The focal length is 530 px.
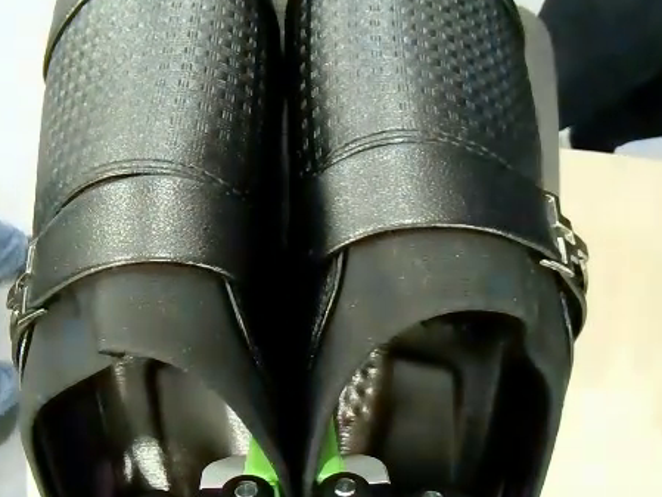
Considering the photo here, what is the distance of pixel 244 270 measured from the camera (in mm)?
115

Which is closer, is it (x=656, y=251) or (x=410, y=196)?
(x=410, y=196)

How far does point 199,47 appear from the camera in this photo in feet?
0.46

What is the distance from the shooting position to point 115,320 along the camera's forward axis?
0.321 ft

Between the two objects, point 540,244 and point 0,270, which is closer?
point 540,244

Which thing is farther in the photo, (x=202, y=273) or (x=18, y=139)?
(x=18, y=139)

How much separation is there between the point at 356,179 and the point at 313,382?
0.04 meters

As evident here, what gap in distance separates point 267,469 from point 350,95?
9.5 centimetres

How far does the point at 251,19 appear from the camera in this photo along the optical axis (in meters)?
0.15

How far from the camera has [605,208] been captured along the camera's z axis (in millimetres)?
326

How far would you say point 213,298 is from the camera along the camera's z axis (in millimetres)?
106

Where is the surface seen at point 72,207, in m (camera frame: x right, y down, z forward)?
(-0.059, -0.010, 0.113)

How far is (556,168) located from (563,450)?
0.18 m

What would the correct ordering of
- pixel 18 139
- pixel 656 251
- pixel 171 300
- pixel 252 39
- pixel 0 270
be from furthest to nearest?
pixel 18 139
pixel 0 270
pixel 656 251
pixel 252 39
pixel 171 300

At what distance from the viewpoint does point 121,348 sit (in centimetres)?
9.6

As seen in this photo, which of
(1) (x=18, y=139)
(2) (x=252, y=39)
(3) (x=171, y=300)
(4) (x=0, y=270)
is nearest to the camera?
(3) (x=171, y=300)

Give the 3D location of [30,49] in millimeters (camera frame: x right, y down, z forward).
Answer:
(-879, -607, 1338)

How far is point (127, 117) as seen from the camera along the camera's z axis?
129 millimetres

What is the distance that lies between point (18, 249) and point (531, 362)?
1332 millimetres

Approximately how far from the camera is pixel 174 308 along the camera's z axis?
3.99 inches

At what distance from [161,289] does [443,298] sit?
0.181ft

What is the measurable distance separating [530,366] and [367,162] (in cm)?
5.9

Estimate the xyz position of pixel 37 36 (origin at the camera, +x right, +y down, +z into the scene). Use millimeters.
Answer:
(-865, -653, 1348)
